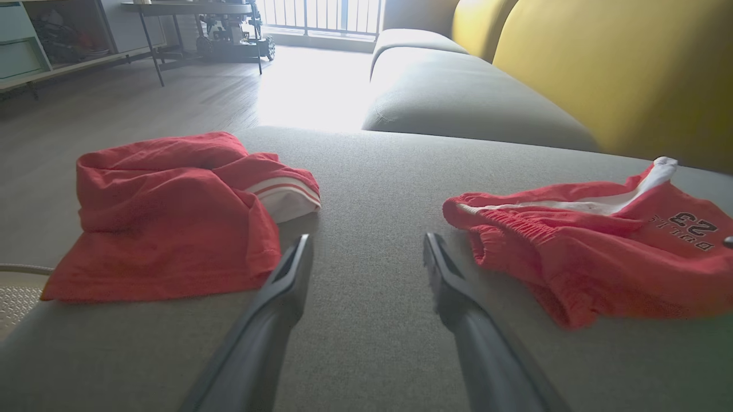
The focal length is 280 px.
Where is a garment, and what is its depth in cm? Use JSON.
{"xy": [179, 241], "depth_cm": 21.1}
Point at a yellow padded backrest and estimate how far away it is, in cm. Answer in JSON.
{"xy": [627, 59], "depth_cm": 62.2}
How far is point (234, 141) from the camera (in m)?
0.288
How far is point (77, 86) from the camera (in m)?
1.723
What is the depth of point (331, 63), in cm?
269.1
